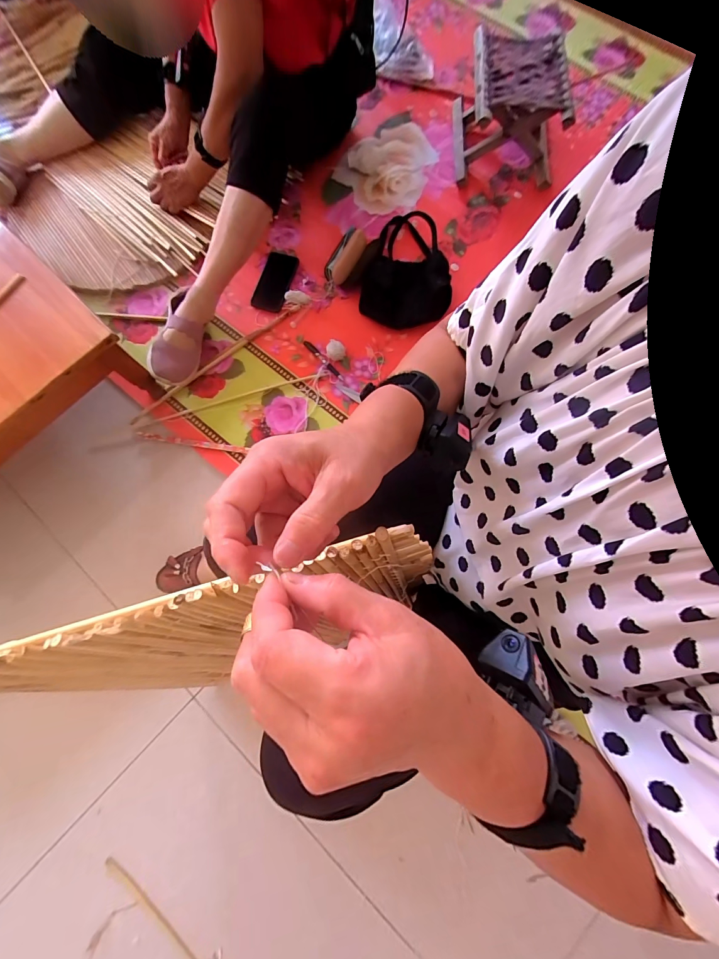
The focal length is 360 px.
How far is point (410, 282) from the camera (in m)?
0.847
